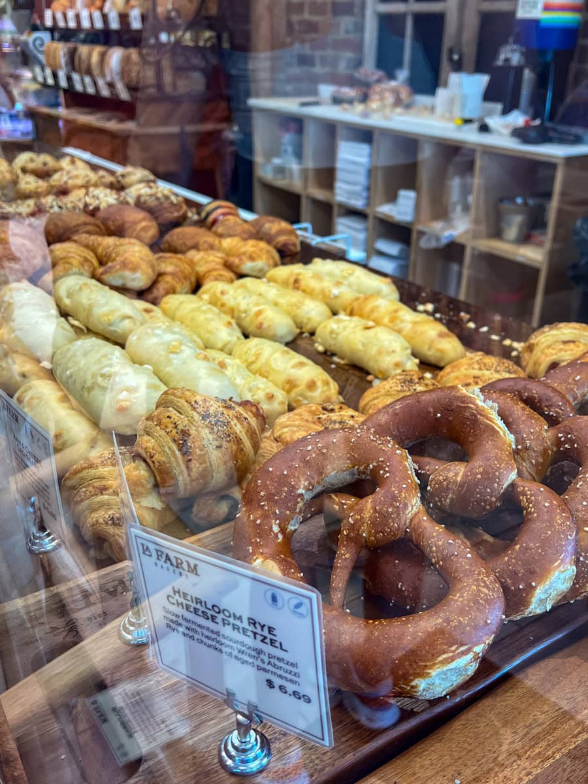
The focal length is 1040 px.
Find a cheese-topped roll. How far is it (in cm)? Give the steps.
Location: (106, 383)
Edge pixels: (58, 350), (149, 413)
Span in the image = √((149 - 58)² + (413 - 350)²) = 111 px
True span ≈ 8.8 cm
Distance from the camera = focal length · true span / span in the image = 1040 · 8.8 / 111 = 82.5 cm
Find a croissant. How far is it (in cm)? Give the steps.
Location: (199, 442)
Edge pixels: (134, 453), (262, 430)
Span in the image = √((262 - 134)² + (453 - 430)²) = 130 px
True span ≈ 9.2 cm
Distance from the camera = focal length · true span / span in the image = 1040 · 9.2 / 130 = 73.6 cm
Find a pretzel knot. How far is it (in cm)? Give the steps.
Location: (372, 525)
Edge pixels: (285, 447), (462, 681)
Span in the image = √((462 - 285)² + (681 - 447)²) = 293 px
True span ≈ 17.0 cm
Distance from the camera = focal length · true span / span in the image = 1040 · 17.0 / 293 = 60.3 cm
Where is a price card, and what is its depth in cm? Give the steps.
Location: (235, 632)
Edge pixels: (127, 532), (330, 728)
Span in the image = √((330 - 127)² + (728 - 532)²) = 282 px
True span ≈ 15.1 cm
Distance from the camera = focal length · true span / span in the image = 1040 · 15.1 / 282 = 55.7 cm
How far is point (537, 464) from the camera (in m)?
0.68
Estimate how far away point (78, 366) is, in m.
0.86
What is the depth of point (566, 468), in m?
0.70
